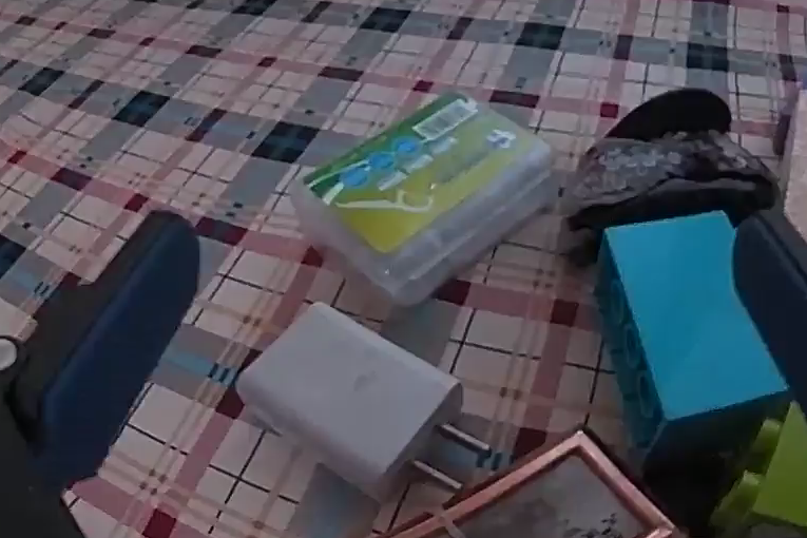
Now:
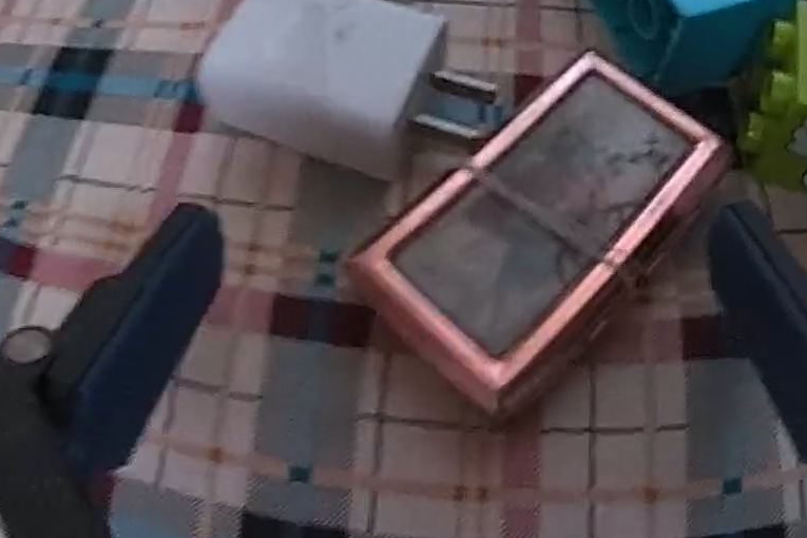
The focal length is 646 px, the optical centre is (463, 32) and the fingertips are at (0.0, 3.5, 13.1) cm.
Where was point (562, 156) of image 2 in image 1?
[525, 522]
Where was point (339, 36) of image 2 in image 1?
[360, 382]
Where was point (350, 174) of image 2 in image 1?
[352, 488]
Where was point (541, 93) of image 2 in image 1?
[526, 463]
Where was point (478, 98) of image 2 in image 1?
[476, 451]
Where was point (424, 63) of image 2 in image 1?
[431, 417]
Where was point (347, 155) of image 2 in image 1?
[350, 476]
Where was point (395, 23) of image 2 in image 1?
[410, 380]
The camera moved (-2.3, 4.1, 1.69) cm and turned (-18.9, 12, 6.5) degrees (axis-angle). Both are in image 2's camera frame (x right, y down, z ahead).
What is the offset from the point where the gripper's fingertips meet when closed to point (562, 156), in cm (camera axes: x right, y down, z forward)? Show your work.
Match in image 1: (525, 522)
Lens distortion: too large to triangulate
Depth by eye ≈ 12.6 cm
Right of the camera = (x − centre x) × depth / focal length = (562 − 463) × 12.6 / 646 = 1.9 cm
Down from the camera = (y − centre y) × depth / focal length = (156 − 32) × 12.6 / 646 = 2.4 cm
Offset = (right, down, depth) − fingertips = (1.9, 2.4, 12.6) − (0.0, 3.5, 13.1) = (1.9, -1.1, -0.5) cm
Between the fingers? maybe
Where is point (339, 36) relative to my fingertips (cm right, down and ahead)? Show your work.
Match in image 1: (360, 382)
Lens distortion: too large to triangulate
Depth by eye ≈ 14.0 cm
Right of the camera = (x − centre x) × depth / focal length = (339 − 463) × 14.0 / 646 = -2.7 cm
Down from the camera = (y − centre y) × depth / focal length = (36 − 32) × 14.0 / 646 = 0.1 cm
Offset = (right, down, depth) − fingertips = (-2.7, 0.1, 14.0) − (0.0, 3.5, 13.1) = (-2.7, -3.4, 0.9) cm
Between the fingers? no
